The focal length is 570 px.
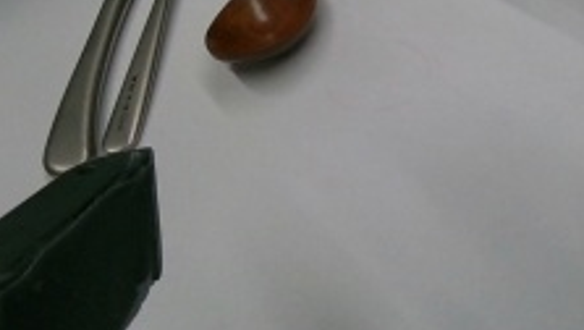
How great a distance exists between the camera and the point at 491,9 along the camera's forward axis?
8.48 inches

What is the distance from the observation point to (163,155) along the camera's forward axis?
0.695 ft

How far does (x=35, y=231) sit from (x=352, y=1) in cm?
19.9

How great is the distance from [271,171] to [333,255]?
0.04m

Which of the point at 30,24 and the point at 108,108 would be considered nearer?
the point at 108,108

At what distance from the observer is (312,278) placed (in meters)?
0.16

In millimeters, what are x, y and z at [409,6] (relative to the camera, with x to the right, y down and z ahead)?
(49, -66, 229)

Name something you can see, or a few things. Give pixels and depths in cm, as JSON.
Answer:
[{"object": "brown wooden spoon", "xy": [265, 14], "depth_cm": 22.3}, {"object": "fork", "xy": [158, 9], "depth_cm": 27.0}, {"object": "knife", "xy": [95, 53], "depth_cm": 25.7}]

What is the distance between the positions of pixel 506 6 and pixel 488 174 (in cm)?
8.3

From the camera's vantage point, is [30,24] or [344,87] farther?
[30,24]

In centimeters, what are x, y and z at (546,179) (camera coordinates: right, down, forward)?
(7.6, 0.5, 16.2)

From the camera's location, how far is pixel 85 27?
281 mm

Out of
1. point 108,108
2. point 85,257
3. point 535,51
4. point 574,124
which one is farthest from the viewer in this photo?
point 108,108

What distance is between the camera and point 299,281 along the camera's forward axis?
165 millimetres

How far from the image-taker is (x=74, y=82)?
0.25m

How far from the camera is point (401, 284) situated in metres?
0.15

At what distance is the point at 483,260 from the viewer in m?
0.15
